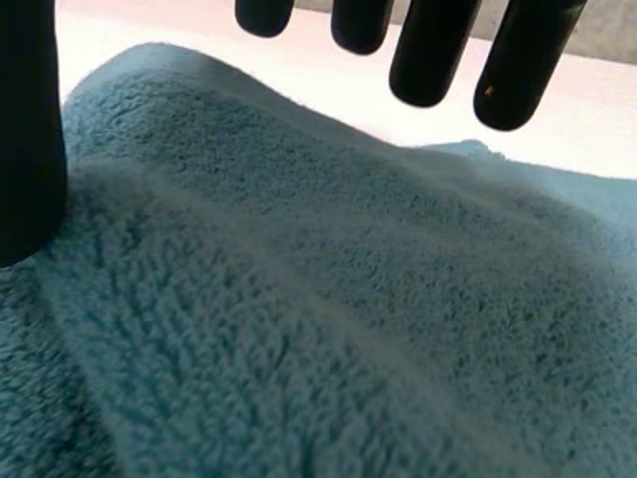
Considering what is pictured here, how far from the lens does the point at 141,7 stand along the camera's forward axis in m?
0.46

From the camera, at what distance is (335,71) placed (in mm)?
395

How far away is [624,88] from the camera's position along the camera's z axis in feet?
1.49

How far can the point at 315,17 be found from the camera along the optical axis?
50.0 cm

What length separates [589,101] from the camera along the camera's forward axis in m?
0.41

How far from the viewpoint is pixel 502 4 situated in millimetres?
508
